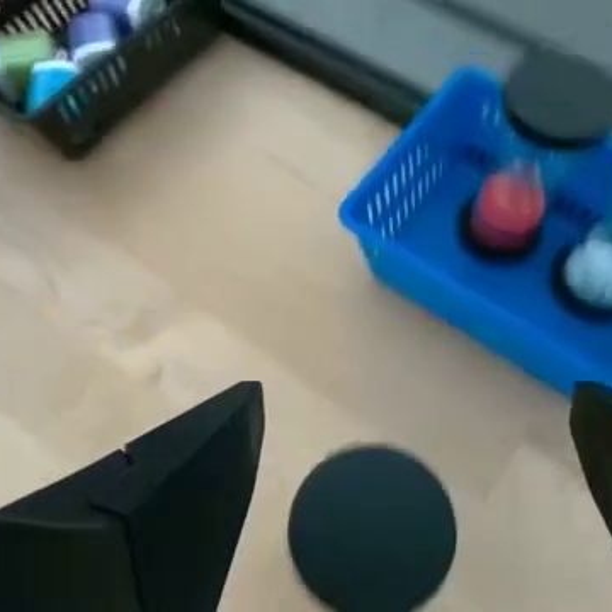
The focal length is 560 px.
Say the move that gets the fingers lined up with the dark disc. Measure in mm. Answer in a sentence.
For the TCP to aim directly at the dark disc, the required in-plane correction is 8 millimeters left and 51 millimeters down.
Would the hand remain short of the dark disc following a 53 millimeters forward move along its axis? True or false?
False
